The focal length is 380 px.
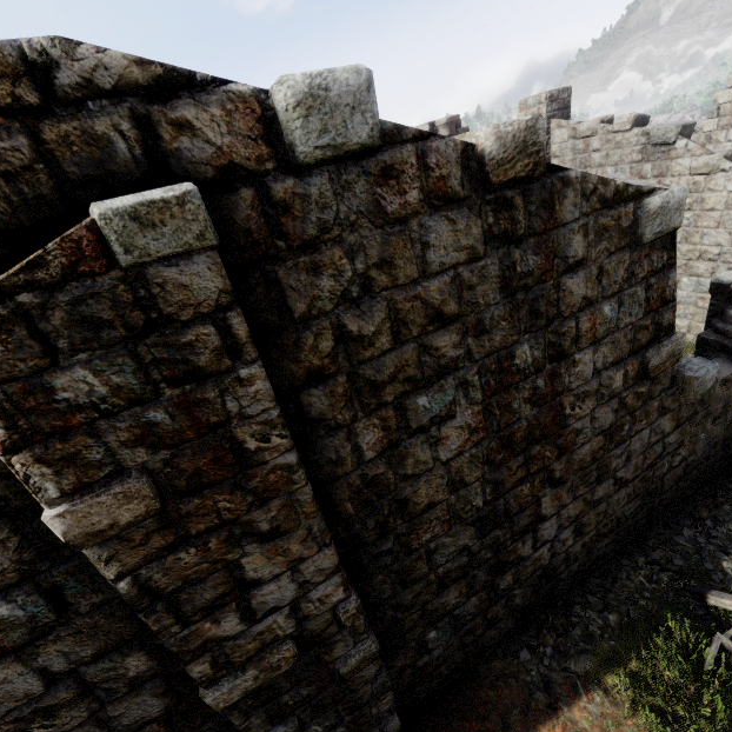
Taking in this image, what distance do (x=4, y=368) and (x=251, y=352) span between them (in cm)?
108

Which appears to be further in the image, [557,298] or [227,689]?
[557,298]

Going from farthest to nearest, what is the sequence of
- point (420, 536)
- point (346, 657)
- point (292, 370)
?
point (420, 536) > point (346, 657) > point (292, 370)

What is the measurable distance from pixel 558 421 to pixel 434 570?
89.0 inches

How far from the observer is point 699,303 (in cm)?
1157

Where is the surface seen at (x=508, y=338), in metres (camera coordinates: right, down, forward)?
(1.39, -0.27, 3.63)

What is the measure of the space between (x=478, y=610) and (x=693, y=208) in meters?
12.6

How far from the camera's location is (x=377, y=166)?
2.54 m

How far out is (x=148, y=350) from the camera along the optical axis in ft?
6.37

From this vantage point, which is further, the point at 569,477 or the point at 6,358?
the point at 569,477

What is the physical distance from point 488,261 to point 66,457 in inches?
126

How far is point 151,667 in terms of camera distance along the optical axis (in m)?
3.07

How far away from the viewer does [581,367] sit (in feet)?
14.1

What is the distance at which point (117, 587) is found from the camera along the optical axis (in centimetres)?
230

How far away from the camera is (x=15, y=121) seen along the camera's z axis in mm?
1753

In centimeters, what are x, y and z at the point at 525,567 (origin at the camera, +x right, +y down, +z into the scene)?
(224, 283, 525)

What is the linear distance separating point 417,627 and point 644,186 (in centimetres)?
550

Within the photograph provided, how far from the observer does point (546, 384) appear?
13.5 feet

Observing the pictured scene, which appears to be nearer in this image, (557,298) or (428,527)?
(557,298)

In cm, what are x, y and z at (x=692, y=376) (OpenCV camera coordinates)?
(471, 15, 538)

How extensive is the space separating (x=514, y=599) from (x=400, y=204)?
562cm

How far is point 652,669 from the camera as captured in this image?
4.78 metres

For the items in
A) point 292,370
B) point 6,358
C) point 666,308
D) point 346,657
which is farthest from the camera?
point 666,308
